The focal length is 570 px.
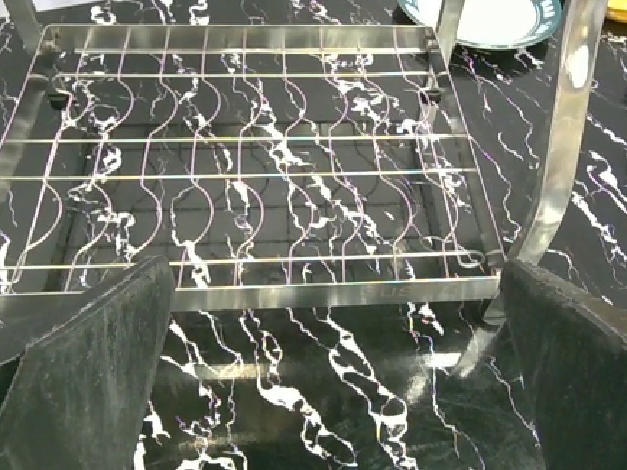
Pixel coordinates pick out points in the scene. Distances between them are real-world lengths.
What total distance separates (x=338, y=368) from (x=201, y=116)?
291 mm

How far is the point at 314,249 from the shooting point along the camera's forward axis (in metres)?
0.474

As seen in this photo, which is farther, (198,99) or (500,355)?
(198,99)

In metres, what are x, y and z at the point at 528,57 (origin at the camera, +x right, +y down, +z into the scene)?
(0.249, -0.206, 0.626)

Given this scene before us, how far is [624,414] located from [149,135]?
51.8cm

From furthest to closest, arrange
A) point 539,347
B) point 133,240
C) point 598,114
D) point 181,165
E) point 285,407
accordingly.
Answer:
point 598,114, point 181,165, point 133,240, point 285,407, point 539,347

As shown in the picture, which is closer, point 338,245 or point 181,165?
point 338,245

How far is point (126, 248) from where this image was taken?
0.473m

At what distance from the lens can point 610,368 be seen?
0.090 m

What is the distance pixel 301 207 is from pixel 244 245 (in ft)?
0.200

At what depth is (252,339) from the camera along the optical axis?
1.407ft

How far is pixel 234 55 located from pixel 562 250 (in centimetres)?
39.6

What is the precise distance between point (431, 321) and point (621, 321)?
346mm

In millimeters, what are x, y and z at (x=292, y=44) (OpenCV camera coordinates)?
(-20, -189, 549)

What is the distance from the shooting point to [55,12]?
65.9 cm

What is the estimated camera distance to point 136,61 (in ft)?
2.001

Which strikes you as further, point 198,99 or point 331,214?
point 198,99

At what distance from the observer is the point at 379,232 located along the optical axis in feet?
1.592

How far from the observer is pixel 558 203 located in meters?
0.327

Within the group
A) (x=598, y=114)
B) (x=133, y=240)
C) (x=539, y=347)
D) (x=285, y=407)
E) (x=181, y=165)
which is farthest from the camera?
(x=598, y=114)

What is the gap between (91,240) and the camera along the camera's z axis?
47.6cm

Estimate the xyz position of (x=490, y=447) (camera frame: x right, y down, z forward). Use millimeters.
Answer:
(121, 145, 384)

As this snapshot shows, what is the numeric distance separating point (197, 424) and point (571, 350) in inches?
13.08
